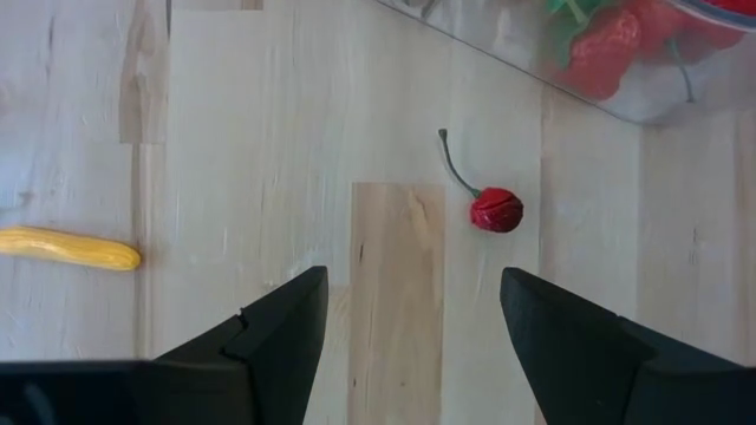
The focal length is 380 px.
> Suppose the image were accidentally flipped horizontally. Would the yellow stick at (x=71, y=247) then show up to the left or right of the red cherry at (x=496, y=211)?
Right
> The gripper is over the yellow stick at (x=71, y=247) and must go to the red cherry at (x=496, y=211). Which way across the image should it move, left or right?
Right
